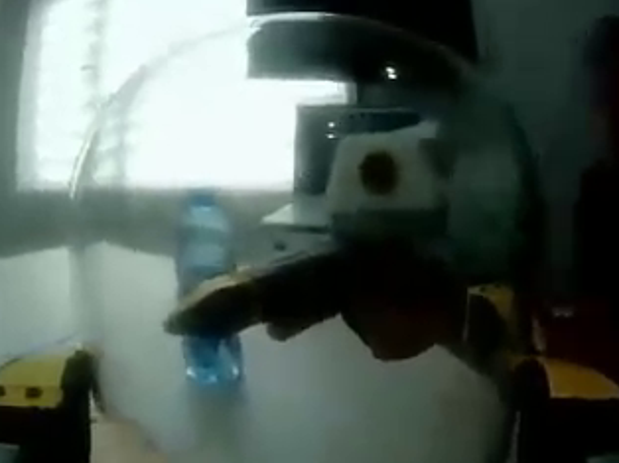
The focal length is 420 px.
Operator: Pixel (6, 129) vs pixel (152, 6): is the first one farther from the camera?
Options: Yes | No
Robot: Yes
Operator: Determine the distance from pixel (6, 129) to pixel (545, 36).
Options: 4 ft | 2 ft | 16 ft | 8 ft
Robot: 8 ft
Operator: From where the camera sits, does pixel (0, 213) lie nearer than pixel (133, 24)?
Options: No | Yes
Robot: No
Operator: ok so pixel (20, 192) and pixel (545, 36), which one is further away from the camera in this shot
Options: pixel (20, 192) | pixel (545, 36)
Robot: pixel (20, 192)
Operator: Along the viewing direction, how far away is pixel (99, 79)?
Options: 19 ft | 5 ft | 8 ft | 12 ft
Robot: 5 ft
